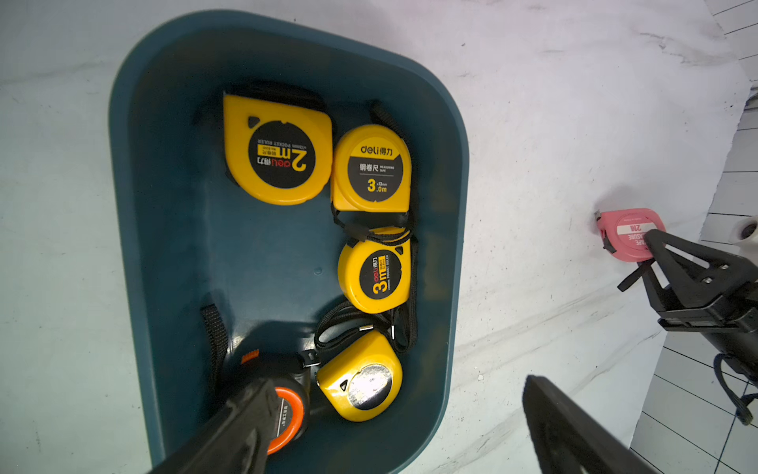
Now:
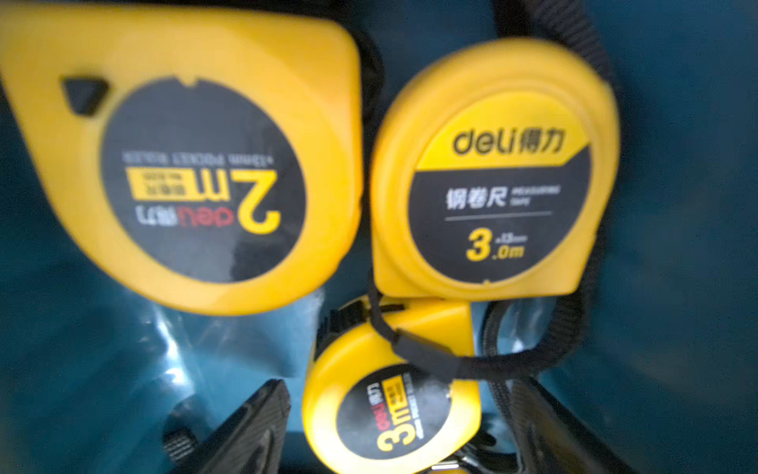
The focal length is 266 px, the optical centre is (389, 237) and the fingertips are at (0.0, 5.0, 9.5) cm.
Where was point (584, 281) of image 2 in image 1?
[410, 208]
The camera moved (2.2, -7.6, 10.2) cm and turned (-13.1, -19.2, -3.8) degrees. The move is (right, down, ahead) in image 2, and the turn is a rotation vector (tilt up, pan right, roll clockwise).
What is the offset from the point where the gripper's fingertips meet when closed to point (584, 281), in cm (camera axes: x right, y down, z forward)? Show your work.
In image 1: (410, 208)
Lens distortion: small
Corrected for the turn = (410, 208) rotated by (13.1, 19.2, 3.8) degrees = (515, 142)
Shift in y = 142 - 281 = -139 px
Pixels from centre = 142 - 237 = -95 px
Depth = (focal length · move down - pixels from centre · move ahead) / shift = (266 · (-7.6) - (-95) · 10.2) / (-139) = (-2021.6 - (-969)) / (-139) = -1052.6 / (-139) = 7.6 cm
Right of the camera = (x - centre x) · depth / focal length = (584 - 389) · 7.6 / 266 = 5.6 cm
Down from the camera = (y - centre y) · depth / focal length = (281 - 237) · 7.6 / 266 = 1.3 cm
From the fingertips = (right, down, depth) - fingertips = (5.6, 1.3, 7.6) - (0.0, 5.0, 9.5) = (5.6, -3.7, -1.9) cm
Between the fingers? no
